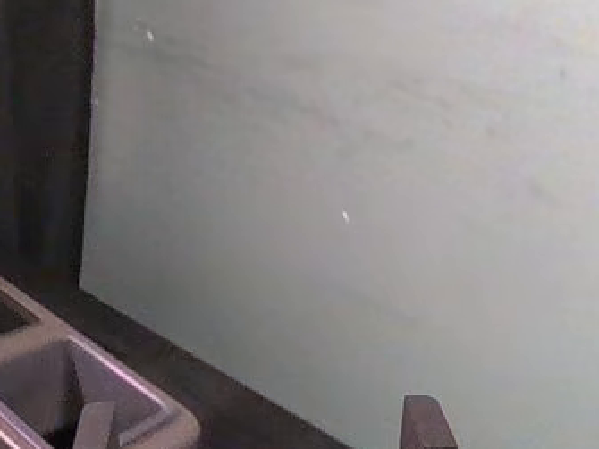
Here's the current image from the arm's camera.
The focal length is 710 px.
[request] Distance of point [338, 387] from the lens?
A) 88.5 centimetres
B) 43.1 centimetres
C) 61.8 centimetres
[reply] A
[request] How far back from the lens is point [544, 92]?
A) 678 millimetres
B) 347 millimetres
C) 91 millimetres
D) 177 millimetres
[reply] A
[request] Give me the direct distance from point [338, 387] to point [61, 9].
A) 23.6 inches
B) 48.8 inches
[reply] A
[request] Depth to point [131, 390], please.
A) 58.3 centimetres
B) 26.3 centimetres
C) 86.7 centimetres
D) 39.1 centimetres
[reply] B
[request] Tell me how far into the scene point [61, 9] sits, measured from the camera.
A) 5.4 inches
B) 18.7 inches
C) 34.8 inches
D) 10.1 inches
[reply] C
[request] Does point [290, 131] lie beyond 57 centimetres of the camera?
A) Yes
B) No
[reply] A
